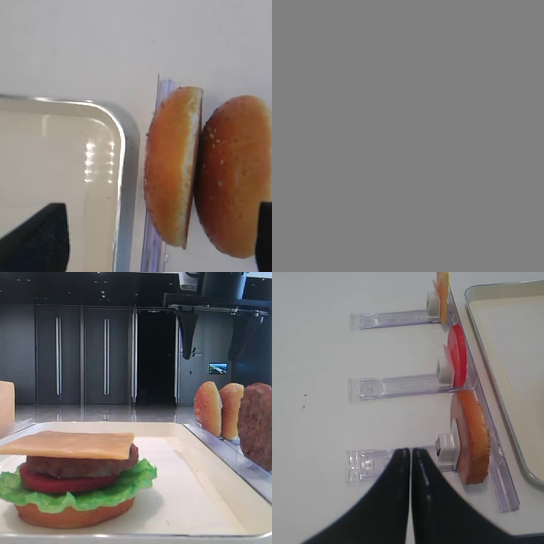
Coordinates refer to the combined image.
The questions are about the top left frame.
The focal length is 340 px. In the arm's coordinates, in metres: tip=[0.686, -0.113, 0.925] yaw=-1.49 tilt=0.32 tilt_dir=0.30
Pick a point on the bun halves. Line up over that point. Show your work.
Bun halves: pixel (219, 172)
Spot straight below the gripper: (167, 200)
Gap right in the picture ≈ 0.026 m
Gap up in the picture ≈ 0.013 m
Picture right, in the arm's axes = (cos(yaw), sin(yaw)) = (cos(-1.49), sin(-1.49)) = (0.081, -0.997)
Picture up, in the arm's axes = (-sin(yaw), cos(yaw)) = (0.997, 0.081)
Move = gap right * picture right + gap up * picture up = 0.026 * (0.081, -0.997) + 0.013 * (0.997, 0.081) = (0.015, -0.025) m
Target = tip + move = (0.686, -0.113) + (0.015, -0.025) = (0.701, -0.138) m
Length of the move = sqrt(0.015^2 + (-0.025)^2) = 0.029 m
Lined up before the move (within 0.02 m)? 0.029 >= 0.02, so no
